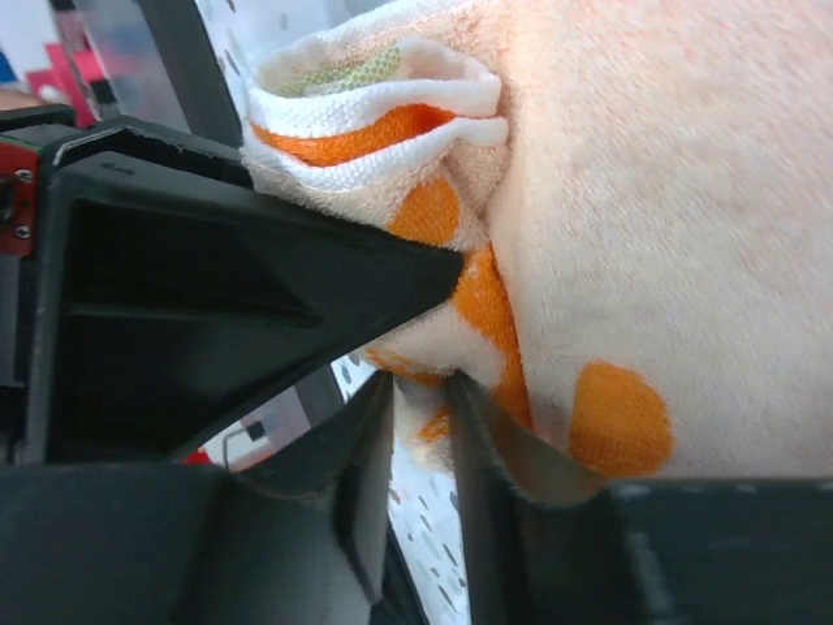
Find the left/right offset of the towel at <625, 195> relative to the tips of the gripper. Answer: Just about 3.7 cm to the right.
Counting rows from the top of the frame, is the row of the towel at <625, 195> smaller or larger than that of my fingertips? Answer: The row number is smaller for the towel at <625, 195>.
